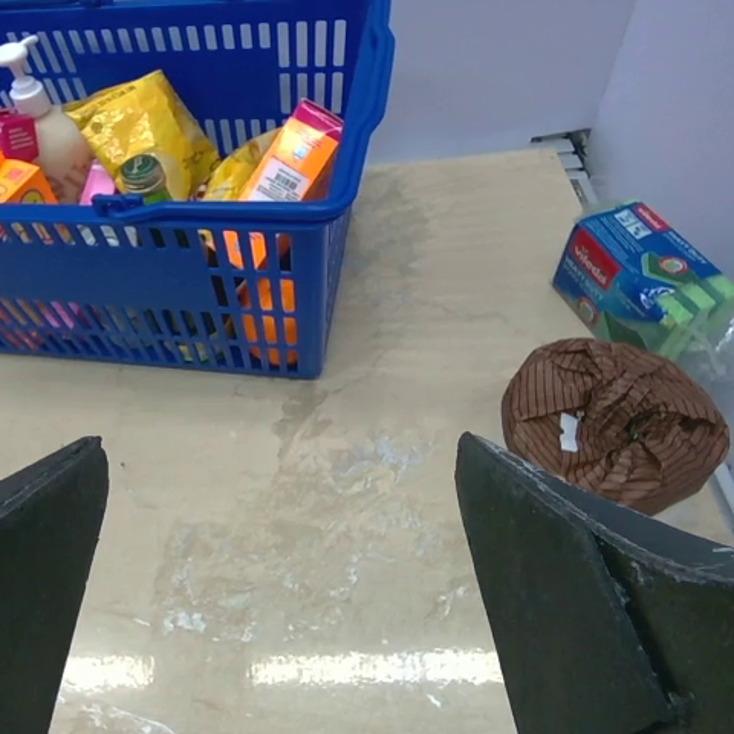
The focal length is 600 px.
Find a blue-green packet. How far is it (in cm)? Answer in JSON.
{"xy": [647, 282], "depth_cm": 43.6}
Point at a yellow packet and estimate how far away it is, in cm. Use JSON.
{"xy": [142, 130], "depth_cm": 50.8}
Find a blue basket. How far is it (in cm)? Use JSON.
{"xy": [135, 292], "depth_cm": 43.5}
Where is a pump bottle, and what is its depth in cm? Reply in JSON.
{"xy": [43, 130], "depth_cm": 53.9}
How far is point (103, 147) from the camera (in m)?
0.502
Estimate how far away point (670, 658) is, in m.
0.066
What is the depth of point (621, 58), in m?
0.589
